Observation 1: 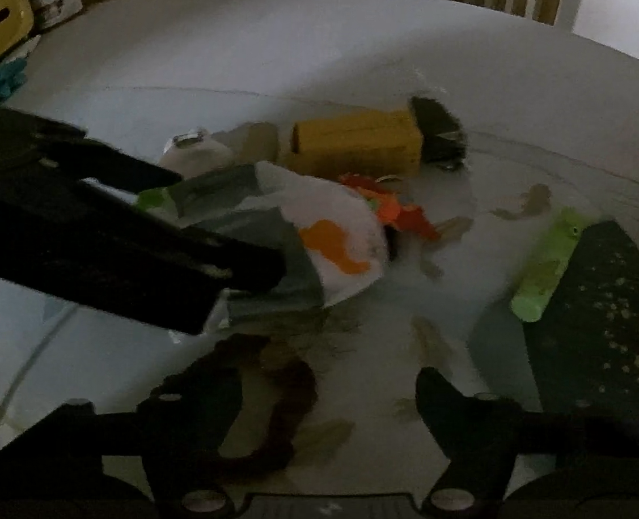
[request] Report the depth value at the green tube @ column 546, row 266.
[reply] 7.6 inches
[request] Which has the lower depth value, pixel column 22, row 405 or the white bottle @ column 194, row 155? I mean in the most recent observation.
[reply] pixel column 22, row 405
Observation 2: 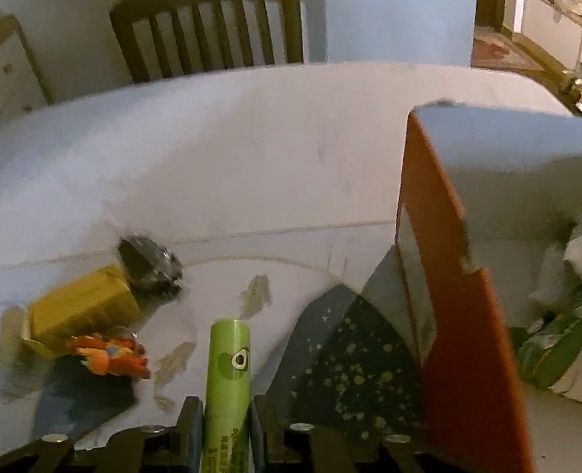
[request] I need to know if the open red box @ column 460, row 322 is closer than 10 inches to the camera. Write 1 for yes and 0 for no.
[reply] 1
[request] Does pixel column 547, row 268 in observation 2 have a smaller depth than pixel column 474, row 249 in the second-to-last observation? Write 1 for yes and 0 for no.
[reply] 0
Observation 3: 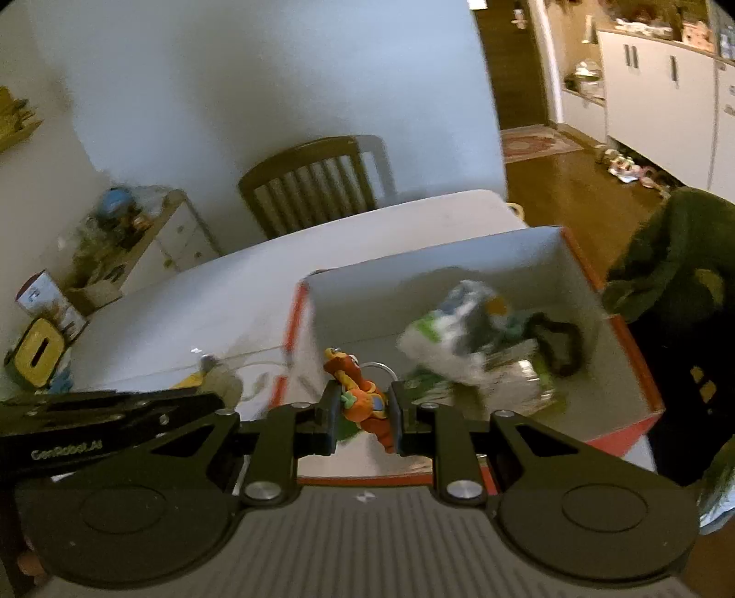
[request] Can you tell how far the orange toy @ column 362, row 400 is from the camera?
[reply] 5.3 inches
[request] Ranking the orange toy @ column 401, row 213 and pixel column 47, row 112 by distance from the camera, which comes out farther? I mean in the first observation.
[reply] pixel column 47, row 112
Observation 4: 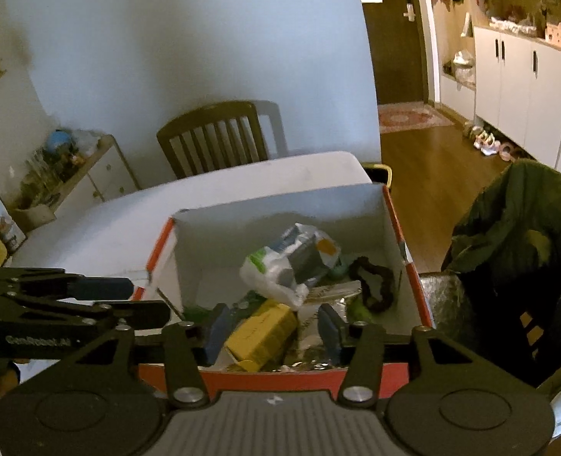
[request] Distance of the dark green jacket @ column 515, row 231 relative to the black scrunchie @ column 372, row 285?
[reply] 16.3 inches
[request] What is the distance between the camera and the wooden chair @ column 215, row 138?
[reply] 47.9 inches
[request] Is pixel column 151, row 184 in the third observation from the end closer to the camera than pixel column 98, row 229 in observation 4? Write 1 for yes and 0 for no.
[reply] 1
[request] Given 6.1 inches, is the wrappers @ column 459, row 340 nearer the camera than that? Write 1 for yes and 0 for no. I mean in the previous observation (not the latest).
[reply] 0
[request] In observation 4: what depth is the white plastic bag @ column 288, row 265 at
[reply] 12.0 inches
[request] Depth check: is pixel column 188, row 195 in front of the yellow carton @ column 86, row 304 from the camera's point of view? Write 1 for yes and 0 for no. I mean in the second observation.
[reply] 0
